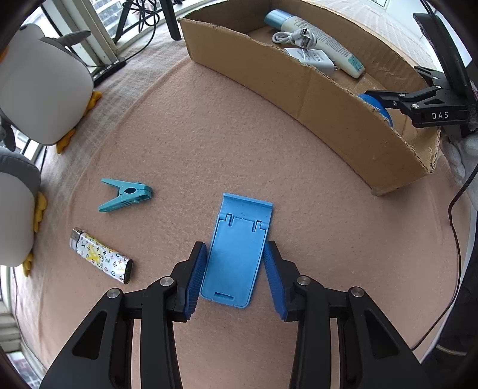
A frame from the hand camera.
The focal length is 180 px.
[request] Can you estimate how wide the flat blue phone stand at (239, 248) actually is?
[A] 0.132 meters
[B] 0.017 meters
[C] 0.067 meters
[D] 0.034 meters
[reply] [D] 0.034 meters
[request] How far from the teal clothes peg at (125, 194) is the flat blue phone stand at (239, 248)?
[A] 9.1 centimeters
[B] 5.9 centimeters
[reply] [A] 9.1 centimeters
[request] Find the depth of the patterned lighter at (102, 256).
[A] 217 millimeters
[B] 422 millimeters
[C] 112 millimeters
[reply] [C] 112 millimeters
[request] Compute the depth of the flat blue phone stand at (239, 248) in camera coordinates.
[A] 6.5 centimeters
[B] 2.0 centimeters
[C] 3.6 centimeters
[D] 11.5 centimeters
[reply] [D] 11.5 centimeters
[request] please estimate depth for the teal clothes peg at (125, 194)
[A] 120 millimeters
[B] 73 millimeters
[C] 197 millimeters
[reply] [A] 120 millimeters
